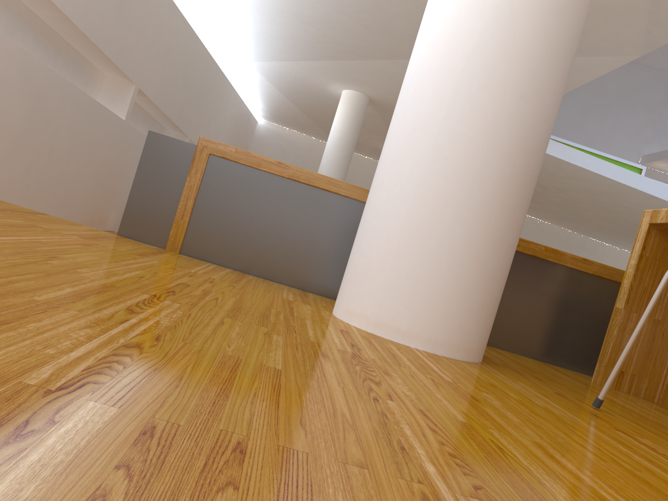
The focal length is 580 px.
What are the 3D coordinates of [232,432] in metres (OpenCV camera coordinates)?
(-0.09, 0.15, 0.49)

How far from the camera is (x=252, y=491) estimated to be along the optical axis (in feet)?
1.28

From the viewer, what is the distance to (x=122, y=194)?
4466 mm

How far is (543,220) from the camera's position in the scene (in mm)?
13371

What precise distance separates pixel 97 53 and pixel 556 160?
284 inches

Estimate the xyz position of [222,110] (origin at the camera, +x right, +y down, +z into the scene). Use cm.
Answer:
(-149, -187, 775)

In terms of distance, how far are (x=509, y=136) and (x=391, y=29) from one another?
5181 millimetres

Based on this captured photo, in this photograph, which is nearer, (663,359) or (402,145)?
(402,145)

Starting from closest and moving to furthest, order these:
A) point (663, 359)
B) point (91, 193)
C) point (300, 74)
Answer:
point (663, 359), point (91, 193), point (300, 74)

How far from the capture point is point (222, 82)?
714cm

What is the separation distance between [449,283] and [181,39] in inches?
162

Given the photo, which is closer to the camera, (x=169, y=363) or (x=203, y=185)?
(x=169, y=363)

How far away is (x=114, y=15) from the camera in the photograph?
3279 mm

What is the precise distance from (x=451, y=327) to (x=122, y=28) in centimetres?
298

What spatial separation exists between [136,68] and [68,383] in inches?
151

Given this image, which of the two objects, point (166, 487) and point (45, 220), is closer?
point (166, 487)

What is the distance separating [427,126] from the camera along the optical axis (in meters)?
1.44

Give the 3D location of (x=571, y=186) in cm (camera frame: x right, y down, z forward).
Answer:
(406, -109, 990)

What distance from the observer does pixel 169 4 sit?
4.20 m

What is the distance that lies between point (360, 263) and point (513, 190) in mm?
426

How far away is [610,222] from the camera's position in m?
11.4

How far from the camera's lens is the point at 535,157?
1.47 meters

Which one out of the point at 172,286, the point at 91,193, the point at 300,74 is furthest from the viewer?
the point at 300,74
